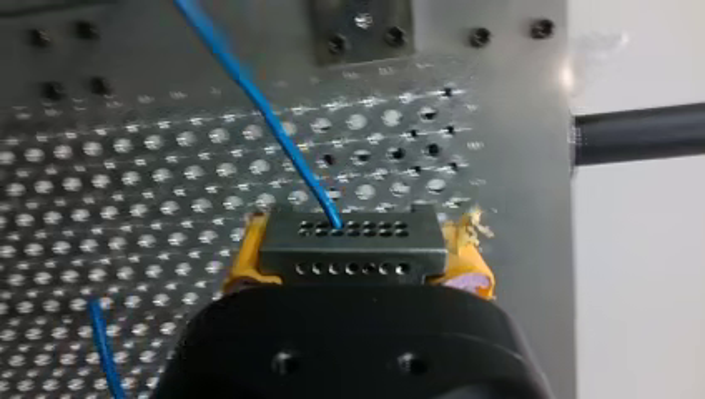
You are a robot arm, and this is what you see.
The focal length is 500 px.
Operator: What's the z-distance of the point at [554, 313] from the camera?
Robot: 29.1 cm
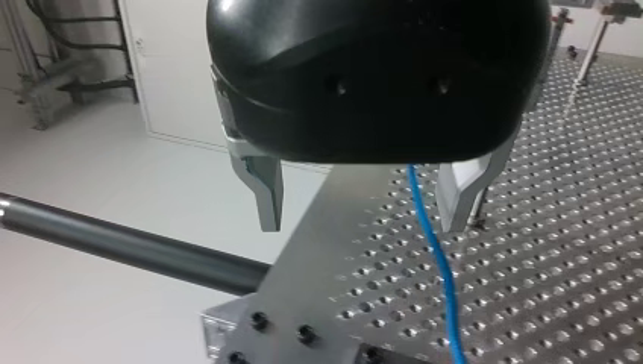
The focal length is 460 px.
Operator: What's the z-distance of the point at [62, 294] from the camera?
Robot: 120.1 cm
